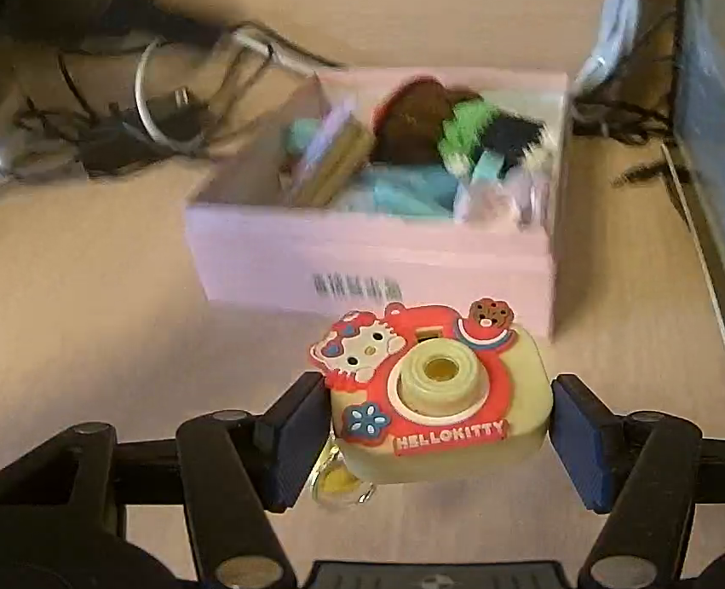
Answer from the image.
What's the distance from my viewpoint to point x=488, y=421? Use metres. Depth: 0.126 m.
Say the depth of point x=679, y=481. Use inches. It's roughly 2.9 in from the lens.
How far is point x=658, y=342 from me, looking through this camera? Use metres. Around 0.300 m.
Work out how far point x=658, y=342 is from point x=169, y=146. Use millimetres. Looks like 397 mm.
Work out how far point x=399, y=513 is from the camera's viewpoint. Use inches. 10.1 in, roughly.
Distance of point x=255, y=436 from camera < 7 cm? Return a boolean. False
